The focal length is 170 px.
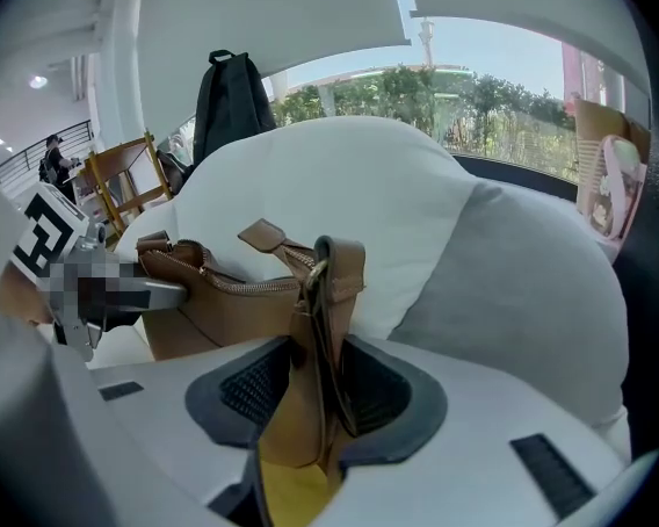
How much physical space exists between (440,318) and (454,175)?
4.73 inches

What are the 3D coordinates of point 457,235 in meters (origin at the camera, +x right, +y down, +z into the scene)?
(0.107, -0.022, 0.128)

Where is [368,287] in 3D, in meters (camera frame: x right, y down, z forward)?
(0.034, 0.021, 0.154)

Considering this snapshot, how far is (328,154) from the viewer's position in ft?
0.54

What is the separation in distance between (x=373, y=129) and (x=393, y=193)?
0.07m

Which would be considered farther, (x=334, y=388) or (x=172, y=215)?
(x=172, y=215)

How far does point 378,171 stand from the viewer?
145mm

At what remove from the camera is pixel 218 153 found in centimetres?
23.9

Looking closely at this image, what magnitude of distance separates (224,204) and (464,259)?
0.948ft

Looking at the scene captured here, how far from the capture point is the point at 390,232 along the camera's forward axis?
0.476ft

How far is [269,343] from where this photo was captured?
9.6 centimetres

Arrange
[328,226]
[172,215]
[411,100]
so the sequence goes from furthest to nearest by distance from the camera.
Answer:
[411,100], [172,215], [328,226]

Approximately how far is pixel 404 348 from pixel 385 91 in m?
0.87

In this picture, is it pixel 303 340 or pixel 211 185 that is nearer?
pixel 303 340

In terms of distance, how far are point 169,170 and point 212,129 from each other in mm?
305

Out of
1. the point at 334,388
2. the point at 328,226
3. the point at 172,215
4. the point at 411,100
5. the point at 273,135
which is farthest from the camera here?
the point at 411,100

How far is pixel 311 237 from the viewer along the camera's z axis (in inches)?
6.67

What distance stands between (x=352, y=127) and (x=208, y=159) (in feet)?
0.89

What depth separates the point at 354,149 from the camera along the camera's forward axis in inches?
6.01

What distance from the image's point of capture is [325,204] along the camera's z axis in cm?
16.5

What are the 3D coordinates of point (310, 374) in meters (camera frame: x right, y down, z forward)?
(-0.011, 0.070, 0.101)

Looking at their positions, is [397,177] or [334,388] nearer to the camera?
[334,388]

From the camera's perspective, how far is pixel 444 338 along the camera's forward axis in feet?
0.38
